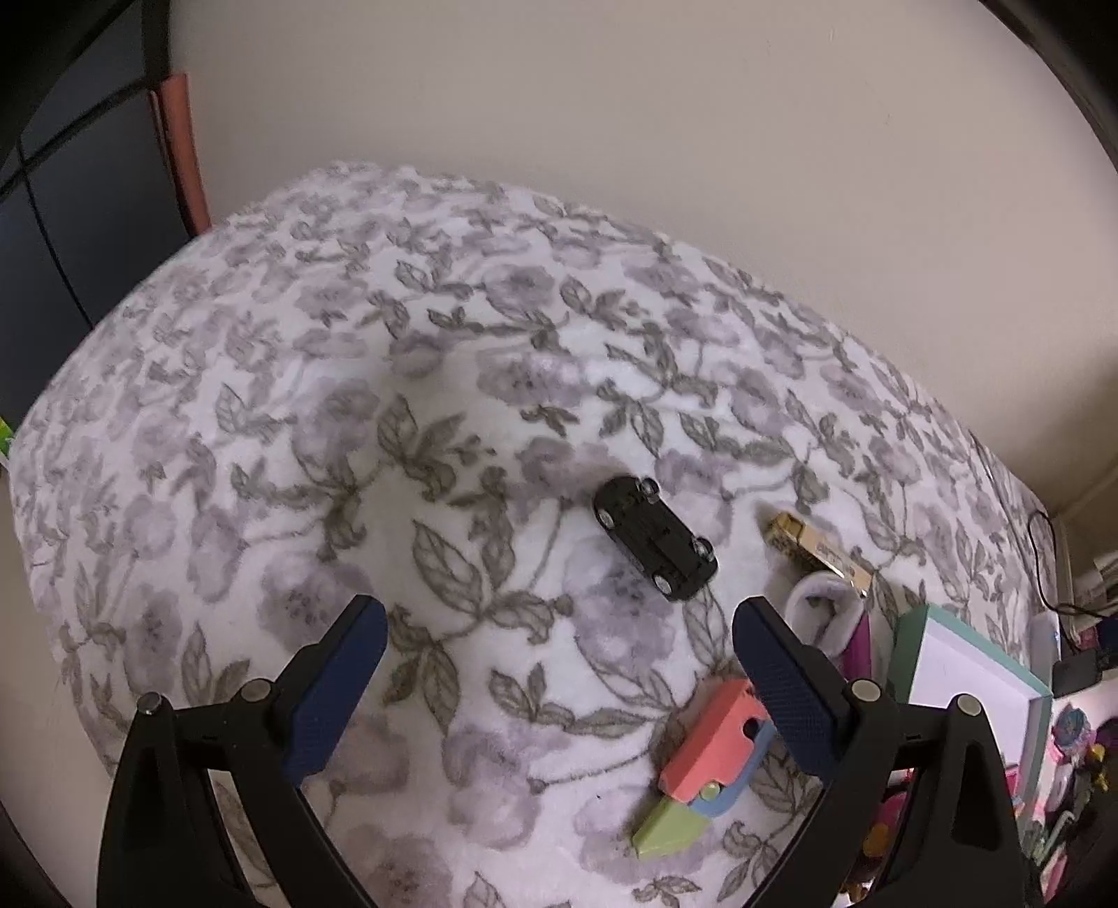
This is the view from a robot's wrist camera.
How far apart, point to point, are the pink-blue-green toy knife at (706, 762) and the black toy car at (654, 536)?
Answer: approx 11.6 centimeters
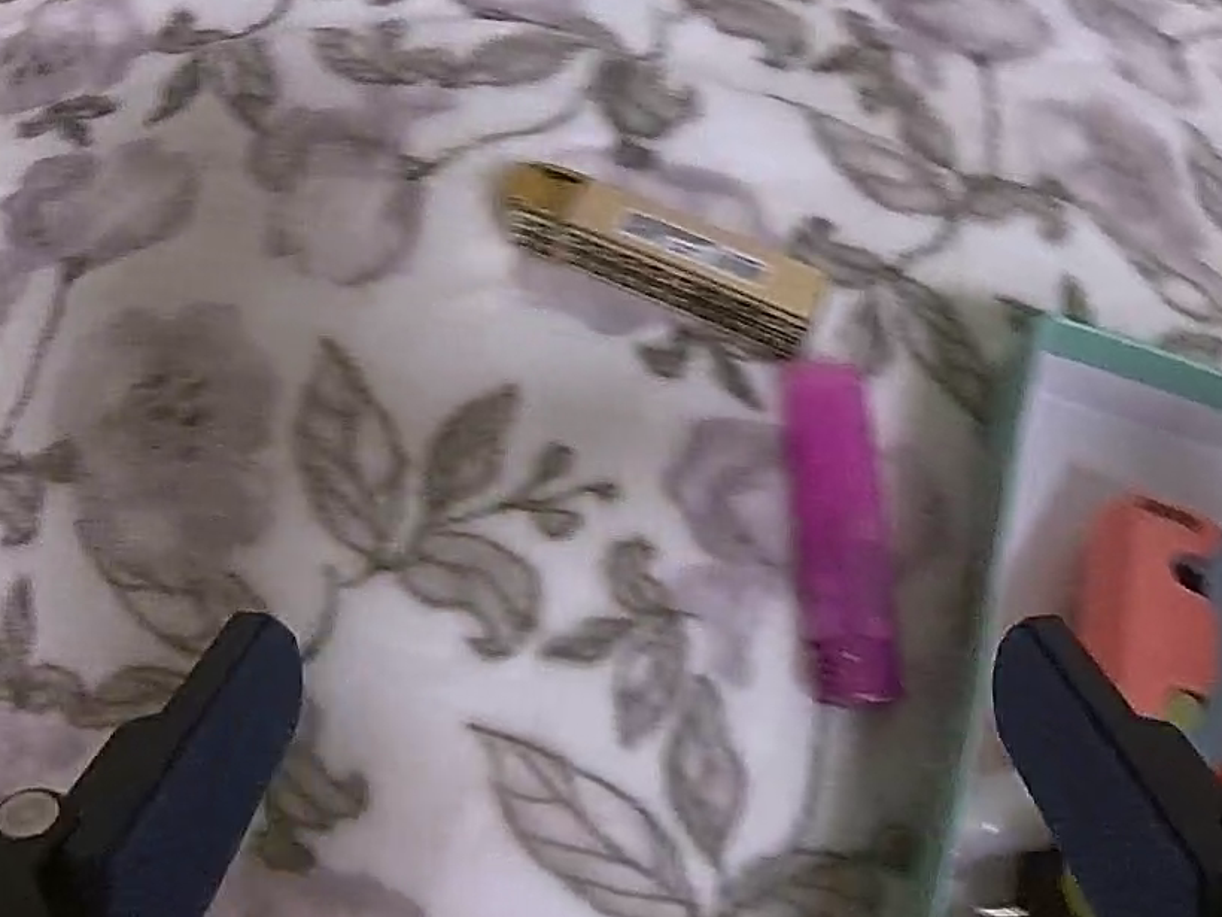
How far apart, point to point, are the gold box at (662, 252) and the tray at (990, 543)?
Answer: approx 10.1 centimeters
